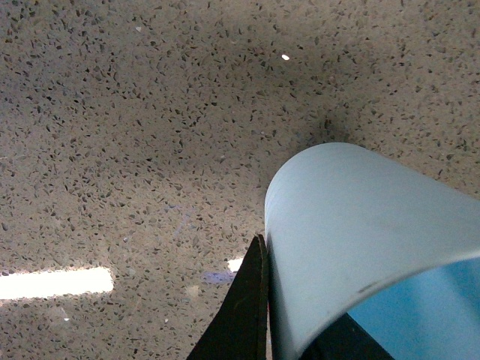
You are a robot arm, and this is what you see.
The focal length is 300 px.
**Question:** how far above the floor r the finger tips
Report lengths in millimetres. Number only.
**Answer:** 53

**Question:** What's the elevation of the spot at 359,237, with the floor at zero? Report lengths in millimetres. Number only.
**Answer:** 86

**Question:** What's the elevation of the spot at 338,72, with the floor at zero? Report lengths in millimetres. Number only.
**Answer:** 0

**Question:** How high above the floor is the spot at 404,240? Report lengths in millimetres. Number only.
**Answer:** 93

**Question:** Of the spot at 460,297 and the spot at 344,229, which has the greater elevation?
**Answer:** spot at 344,229

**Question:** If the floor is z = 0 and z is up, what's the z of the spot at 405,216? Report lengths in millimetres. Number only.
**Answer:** 85

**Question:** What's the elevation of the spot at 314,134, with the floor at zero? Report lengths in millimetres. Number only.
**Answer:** 0

